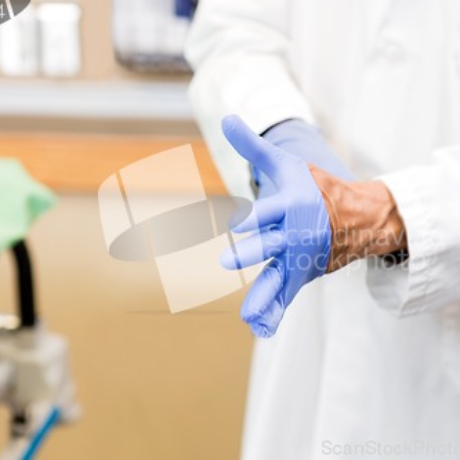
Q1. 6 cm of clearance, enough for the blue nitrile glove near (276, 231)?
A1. no

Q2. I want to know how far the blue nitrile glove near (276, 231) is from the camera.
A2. 112.4 cm

